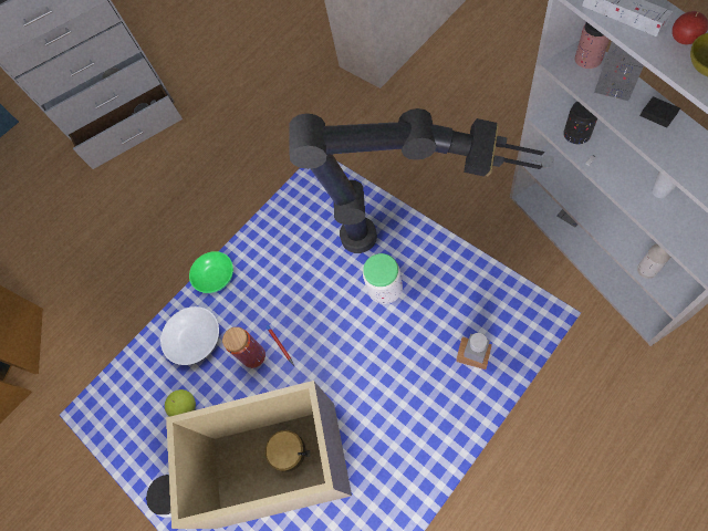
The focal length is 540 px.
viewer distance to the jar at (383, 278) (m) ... 1.2
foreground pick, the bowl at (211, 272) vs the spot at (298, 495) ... spot at (298, 495)
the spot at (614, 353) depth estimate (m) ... 1.9
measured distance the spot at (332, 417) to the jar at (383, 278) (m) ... 0.3
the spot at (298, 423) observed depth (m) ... 1.2
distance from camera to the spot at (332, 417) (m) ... 1.2
